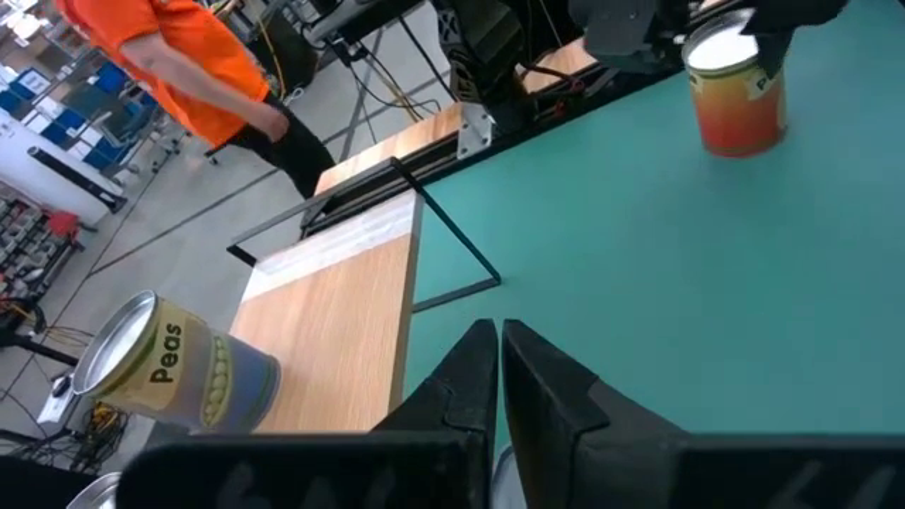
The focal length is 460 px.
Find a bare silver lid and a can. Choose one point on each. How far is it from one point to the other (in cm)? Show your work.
Bare silver lid: pixel (108, 351), depth ≈ 27.2 cm
Can: pixel (167, 368), depth ≈ 27.0 cm
Gap in the image plane ≈ 3.8 cm
Depth gap = 27.2 − 27.0 = 0.2 cm
Total distance = √(gap in the image plane² + depth gap²) = √(3.8² + 0.2²) = 3.8 cm
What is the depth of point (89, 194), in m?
4.965
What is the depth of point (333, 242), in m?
0.396
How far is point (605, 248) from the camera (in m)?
0.422
